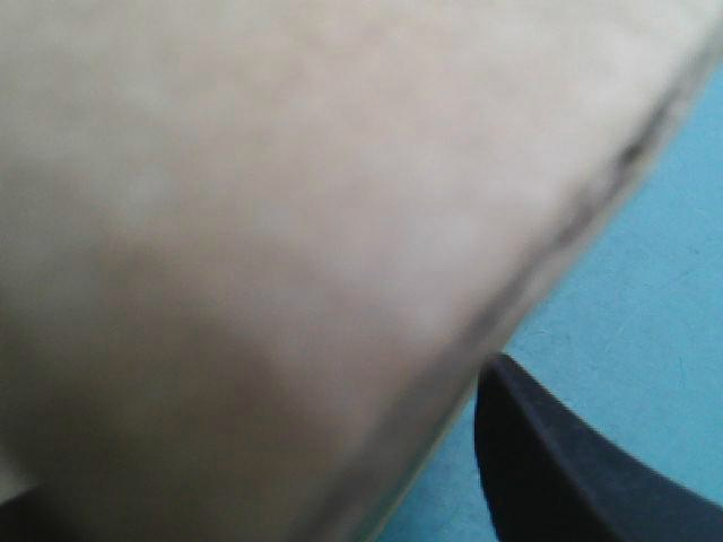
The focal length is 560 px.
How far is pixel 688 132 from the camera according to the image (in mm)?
269

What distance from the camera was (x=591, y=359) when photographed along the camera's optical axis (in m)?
0.215

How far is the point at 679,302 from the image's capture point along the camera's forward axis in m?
0.228

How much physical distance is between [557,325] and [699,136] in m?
0.127

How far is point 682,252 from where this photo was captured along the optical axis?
9.40 inches

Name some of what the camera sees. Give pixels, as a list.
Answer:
- board (260, 248)

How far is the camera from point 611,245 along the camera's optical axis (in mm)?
240

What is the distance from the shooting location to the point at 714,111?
10.81 inches

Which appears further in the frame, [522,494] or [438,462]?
[438,462]

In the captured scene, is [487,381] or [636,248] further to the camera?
[636,248]

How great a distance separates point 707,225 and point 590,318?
0.074 m

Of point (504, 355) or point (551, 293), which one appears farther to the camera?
point (551, 293)

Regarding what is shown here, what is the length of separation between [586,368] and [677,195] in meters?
0.097

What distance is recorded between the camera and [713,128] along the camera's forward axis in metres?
0.270

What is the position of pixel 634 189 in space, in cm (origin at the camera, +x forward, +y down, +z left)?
(24.9, -2.5, -12.1)

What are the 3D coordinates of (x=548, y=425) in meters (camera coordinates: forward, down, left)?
(0.089, 0.029, -0.030)

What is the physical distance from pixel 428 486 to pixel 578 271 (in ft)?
0.348

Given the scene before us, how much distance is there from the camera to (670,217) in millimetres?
247
